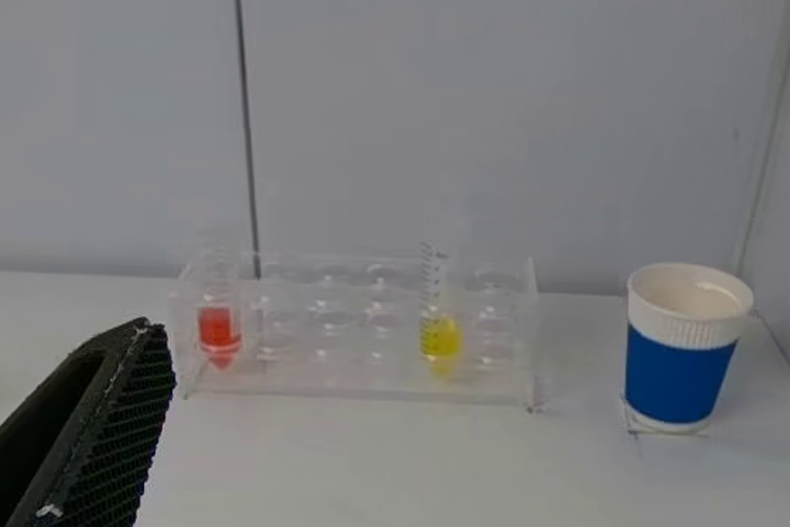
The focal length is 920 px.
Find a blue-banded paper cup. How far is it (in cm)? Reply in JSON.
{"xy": [686, 300], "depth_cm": 58.9}
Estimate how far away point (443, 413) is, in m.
0.61
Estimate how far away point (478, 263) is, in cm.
77.4
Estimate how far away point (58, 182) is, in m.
0.74
